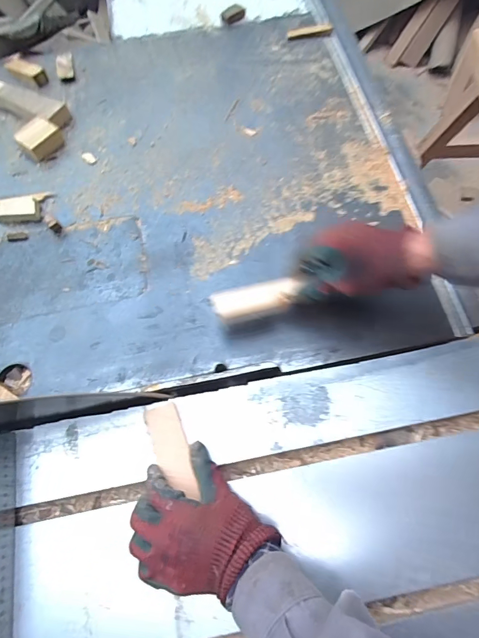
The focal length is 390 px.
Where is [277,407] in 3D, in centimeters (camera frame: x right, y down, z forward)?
(4.7, 10.8, 47.4)

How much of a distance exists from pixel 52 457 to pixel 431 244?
0.48 meters

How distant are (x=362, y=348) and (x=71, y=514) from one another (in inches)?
15.73

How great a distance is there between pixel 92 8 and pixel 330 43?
1859 mm

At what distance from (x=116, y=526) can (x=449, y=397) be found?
1.364 ft

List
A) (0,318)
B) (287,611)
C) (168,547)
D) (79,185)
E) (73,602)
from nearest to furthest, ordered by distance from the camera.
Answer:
(287,611) < (168,547) < (73,602) < (0,318) < (79,185)

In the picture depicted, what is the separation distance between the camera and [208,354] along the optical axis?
50.0 cm

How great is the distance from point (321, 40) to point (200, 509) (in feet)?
2.67

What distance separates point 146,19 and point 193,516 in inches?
36.09

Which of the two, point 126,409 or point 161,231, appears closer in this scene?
point 126,409

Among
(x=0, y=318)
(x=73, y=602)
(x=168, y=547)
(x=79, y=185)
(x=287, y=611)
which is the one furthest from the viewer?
(x=79, y=185)

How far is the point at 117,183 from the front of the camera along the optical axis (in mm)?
614

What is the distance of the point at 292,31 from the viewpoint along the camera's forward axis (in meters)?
0.74

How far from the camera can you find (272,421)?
46.9 cm

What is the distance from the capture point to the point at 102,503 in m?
0.45

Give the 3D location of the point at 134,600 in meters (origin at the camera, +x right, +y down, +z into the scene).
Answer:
(-0.108, 0.290, 0.401)

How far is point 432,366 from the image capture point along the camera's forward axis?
0.49m

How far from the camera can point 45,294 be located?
54.4cm

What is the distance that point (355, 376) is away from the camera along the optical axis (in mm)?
484

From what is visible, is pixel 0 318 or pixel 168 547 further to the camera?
pixel 0 318

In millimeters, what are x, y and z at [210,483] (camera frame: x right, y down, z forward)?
(-31, 174, 411)

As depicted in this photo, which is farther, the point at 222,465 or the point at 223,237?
the point at 223,237

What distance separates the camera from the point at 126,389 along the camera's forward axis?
48.6 cm
